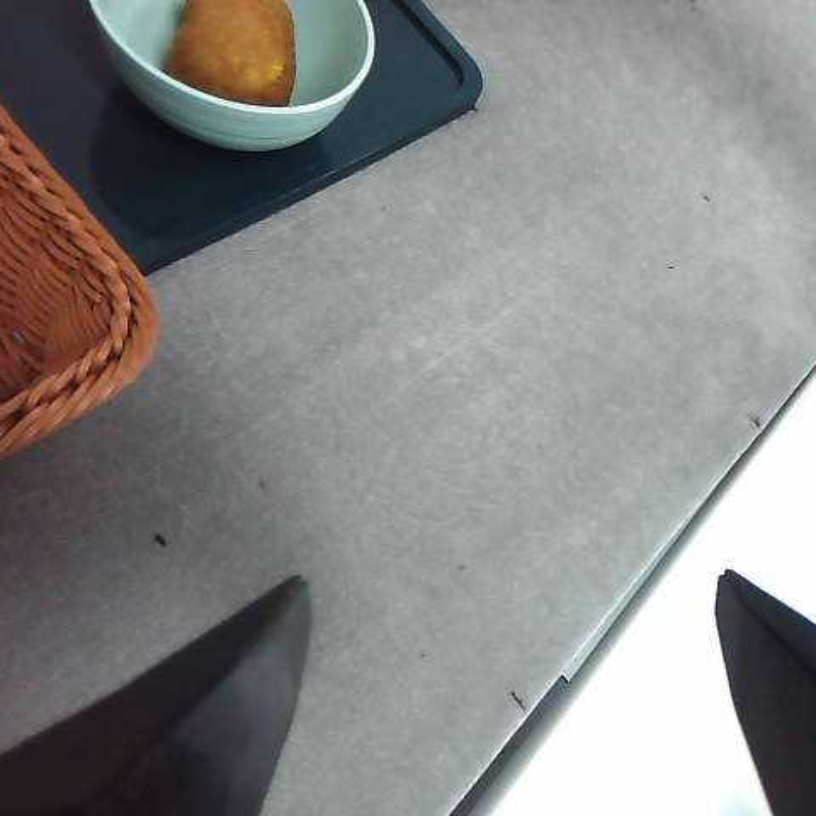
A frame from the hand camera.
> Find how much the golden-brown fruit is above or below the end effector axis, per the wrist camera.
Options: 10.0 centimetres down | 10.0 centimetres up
10.0 centimetres up
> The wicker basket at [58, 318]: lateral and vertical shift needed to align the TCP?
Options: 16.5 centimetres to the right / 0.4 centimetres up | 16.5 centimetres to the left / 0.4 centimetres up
16.5 centimetres to the left / 0.4 centimetres up
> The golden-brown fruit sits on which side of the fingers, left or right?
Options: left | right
left
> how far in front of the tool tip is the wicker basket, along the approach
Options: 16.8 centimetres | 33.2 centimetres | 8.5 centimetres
16.8 centimetres
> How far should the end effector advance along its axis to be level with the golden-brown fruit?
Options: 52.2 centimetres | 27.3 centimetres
27.3 centimetres
